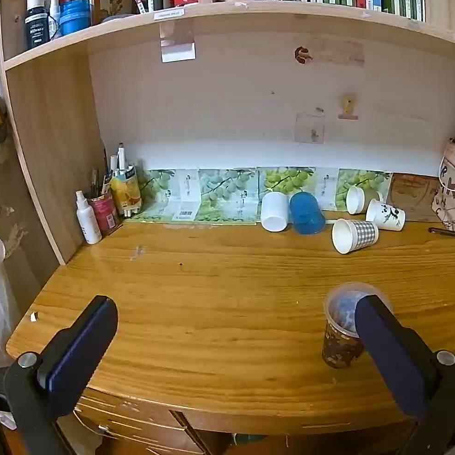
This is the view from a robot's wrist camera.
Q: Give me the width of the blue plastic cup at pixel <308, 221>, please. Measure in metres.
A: 0.070 m
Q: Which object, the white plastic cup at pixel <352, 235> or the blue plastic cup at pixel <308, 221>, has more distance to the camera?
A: the blue plastic cup
